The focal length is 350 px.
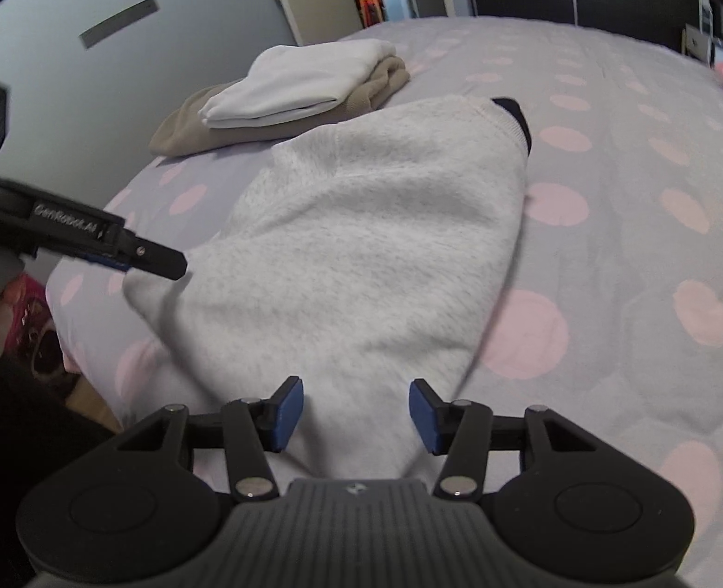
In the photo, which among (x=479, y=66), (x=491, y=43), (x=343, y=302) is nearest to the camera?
(x=343, y=302)

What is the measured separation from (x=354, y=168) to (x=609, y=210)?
0.794 feet

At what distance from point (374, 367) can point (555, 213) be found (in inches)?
8.88

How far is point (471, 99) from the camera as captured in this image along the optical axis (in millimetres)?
241

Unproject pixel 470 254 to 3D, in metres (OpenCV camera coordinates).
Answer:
(0.066, -0.024, 0.201)

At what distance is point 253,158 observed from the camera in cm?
48.0

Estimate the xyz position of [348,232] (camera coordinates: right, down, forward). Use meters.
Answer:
(-0.009, -0.042, 0.229)

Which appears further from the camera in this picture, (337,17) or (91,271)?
(337,17)

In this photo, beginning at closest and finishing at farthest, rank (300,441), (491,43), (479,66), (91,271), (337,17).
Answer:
(300,441) < (91,271) < (479,66) < (491,43) < (337,17)

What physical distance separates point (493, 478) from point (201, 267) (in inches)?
9.14

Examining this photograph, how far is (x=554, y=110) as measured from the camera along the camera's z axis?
15.37 inches

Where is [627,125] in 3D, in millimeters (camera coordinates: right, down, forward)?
(380, -245, 338)

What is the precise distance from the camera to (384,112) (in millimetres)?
262

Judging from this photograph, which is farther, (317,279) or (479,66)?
(479,66)

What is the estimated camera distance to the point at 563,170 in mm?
305

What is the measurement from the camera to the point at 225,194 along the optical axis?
43.2 centimetres

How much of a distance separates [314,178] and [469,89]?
0.375 m

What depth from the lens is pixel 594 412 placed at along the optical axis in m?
0.167

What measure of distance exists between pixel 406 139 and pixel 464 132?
0.044 meters

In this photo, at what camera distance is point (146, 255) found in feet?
0.561

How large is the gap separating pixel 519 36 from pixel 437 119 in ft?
2.755

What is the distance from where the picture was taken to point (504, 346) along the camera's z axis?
21.3 centimetres

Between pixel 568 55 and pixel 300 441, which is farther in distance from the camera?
pixel 568 55
